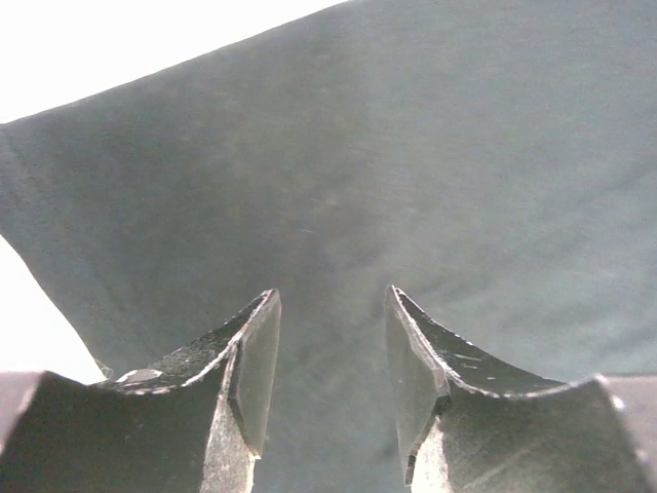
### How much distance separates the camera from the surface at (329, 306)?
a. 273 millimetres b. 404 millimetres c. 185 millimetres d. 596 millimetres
c.

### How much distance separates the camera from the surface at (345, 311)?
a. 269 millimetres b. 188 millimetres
b.

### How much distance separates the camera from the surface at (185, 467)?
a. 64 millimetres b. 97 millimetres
a.

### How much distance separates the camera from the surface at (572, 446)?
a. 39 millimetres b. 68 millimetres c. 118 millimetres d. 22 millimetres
a.

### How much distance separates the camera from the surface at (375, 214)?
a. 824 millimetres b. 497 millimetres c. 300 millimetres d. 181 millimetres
d.

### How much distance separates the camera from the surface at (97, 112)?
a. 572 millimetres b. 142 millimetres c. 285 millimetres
b.

